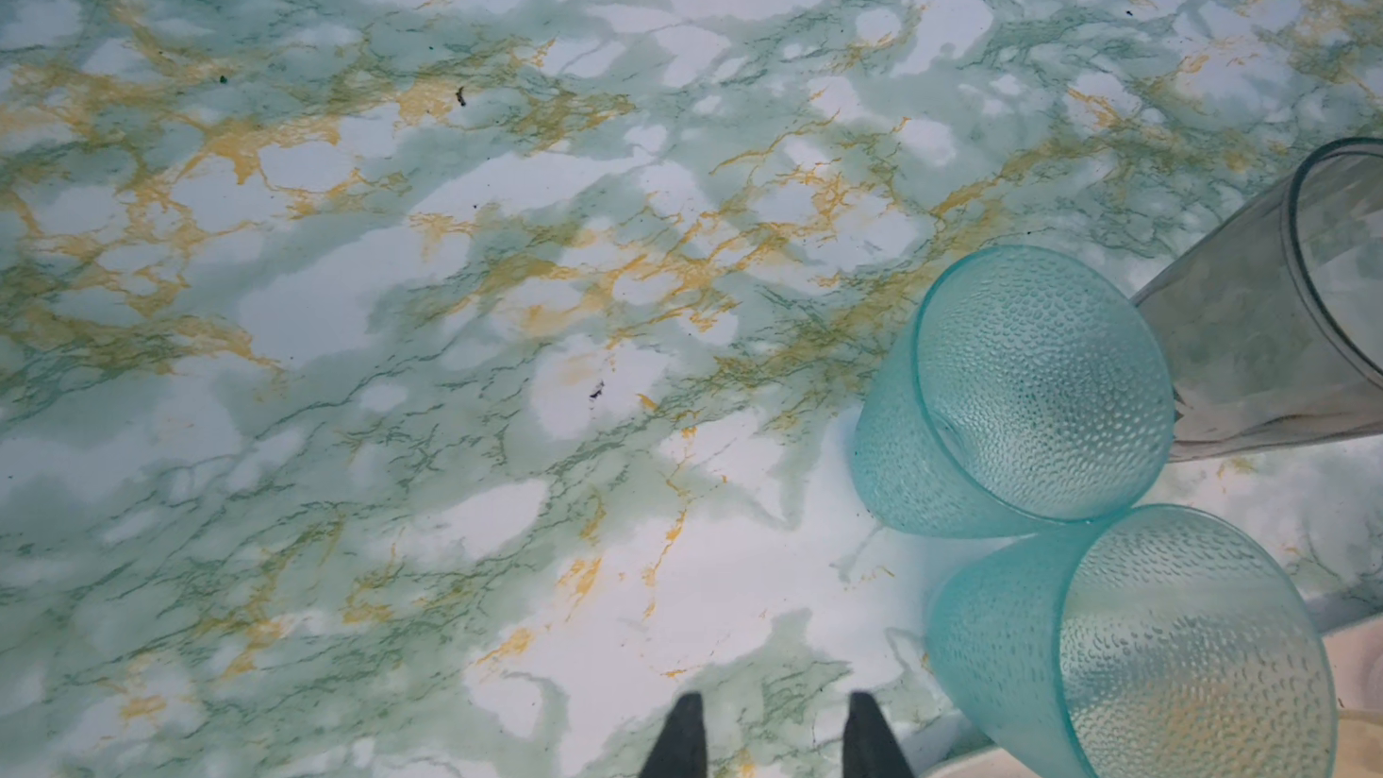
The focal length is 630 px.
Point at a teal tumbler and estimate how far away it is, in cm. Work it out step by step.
Position in the image: (1018, 405)
Edge pixels: (1013, 245), (1013, 534)
Size in the image = 534 − 245 = 289 px
Actual size ≈ 8.0 cm
Distance = focal length × actual size ÷ size in the image = 630 × 8.0 ÷ 289 = 17.4 cm
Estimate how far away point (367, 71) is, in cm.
30.7
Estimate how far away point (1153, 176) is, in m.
0.364
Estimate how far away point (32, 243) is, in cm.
25.9
